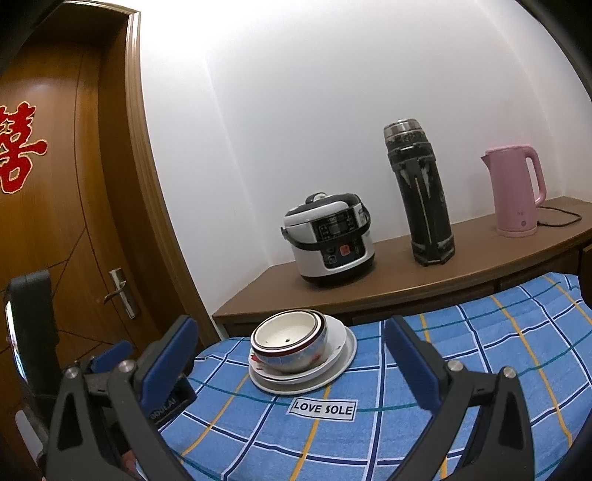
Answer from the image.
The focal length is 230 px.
If the image centre were the origin and the x-axis pointed left, would the tall black flask's x value be positive or negative?
negative
Treating the image as a 2D array with row 0 at the bottom, is the rice cooker in a lower-numbered row than the tall black flask?
yes
With y pointing up, when moving the mouse from the tall black flask to the rice cooker, is the vertical offset negative or positive?
negative
